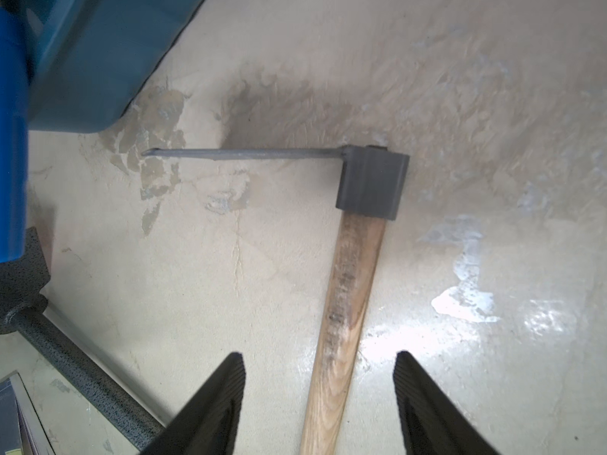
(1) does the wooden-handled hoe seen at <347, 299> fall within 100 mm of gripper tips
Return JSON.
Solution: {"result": true}
